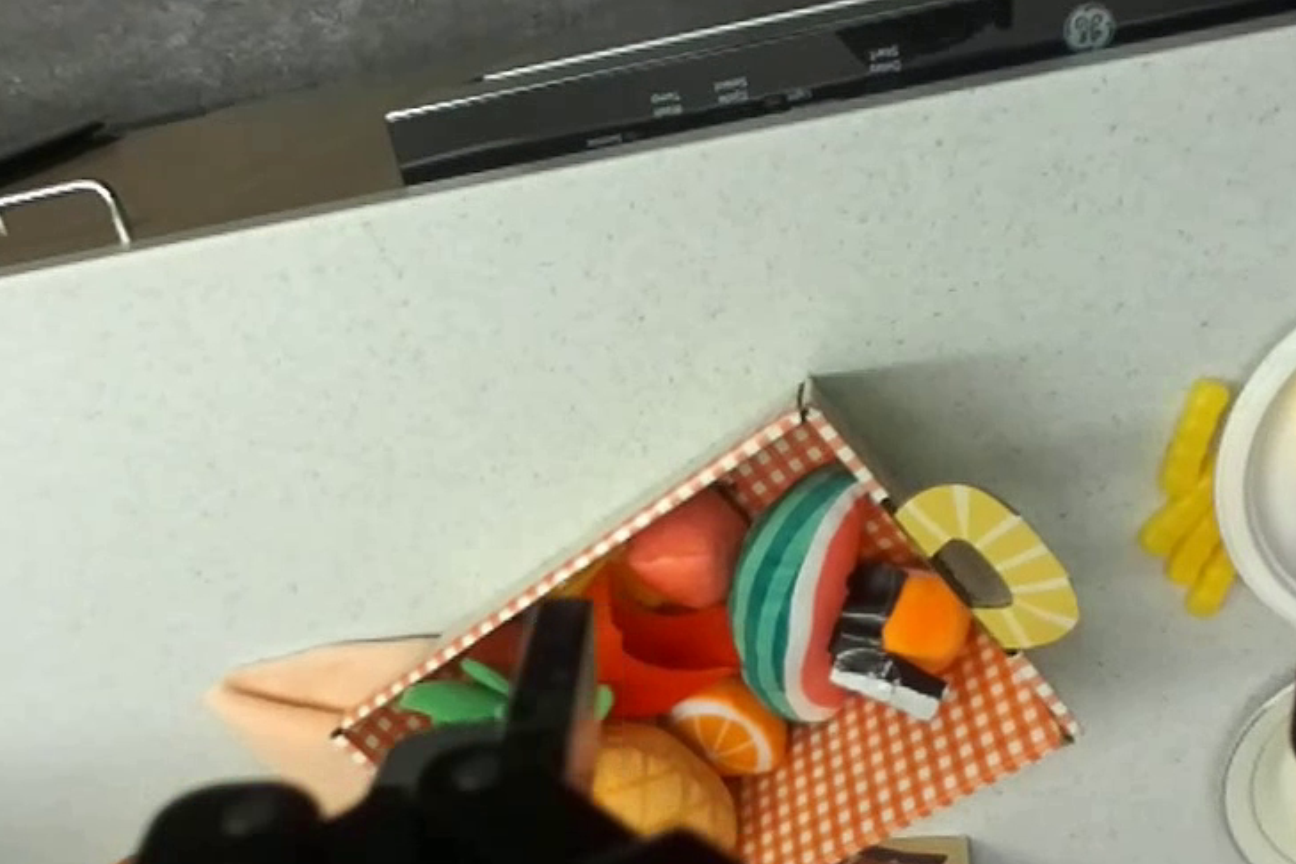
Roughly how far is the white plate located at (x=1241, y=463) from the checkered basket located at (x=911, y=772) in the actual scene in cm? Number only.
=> 18.9
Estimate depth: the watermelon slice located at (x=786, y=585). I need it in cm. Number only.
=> 55.3
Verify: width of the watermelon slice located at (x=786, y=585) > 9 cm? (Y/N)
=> N
